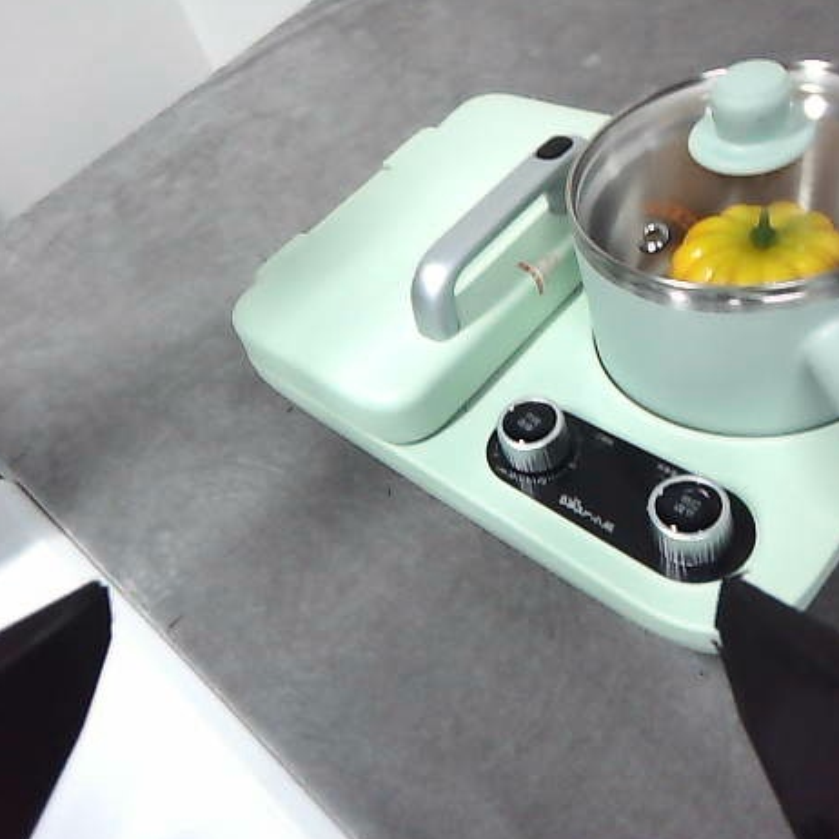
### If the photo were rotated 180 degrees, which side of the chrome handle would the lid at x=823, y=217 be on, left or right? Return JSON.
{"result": "left"}

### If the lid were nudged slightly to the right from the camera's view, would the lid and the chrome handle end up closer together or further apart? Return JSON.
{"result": "further apart"}

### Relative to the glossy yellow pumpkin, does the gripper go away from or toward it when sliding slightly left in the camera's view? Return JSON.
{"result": "away from"}

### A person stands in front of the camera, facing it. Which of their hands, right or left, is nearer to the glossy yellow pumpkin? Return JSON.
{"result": "left"}

